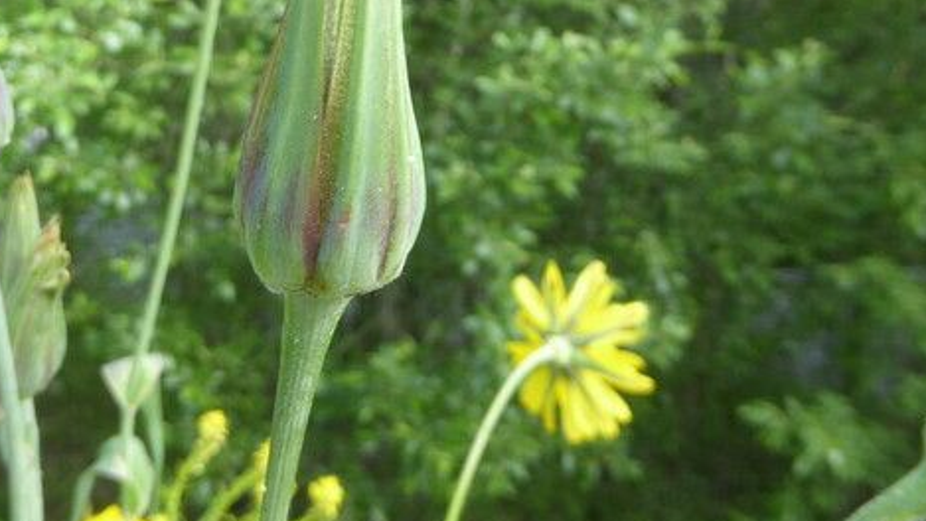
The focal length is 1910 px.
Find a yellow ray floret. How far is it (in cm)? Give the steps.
Pixel: (591, 352)
Edges: (555, 263), (597, 439)
Span in the image = √((597 − 555)² + (439 − 263)²) = 181 px
Physical span ≈ 4.1 cm
Distance from the camera = focal length × physical span ÷ span in the image = 1910 × 4.1 ÷ 181 = 43.3 cm
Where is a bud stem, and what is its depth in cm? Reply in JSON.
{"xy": [200, 54], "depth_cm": 38.2}
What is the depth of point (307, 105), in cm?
24.8
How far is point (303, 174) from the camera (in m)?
0.252
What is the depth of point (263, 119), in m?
0.252
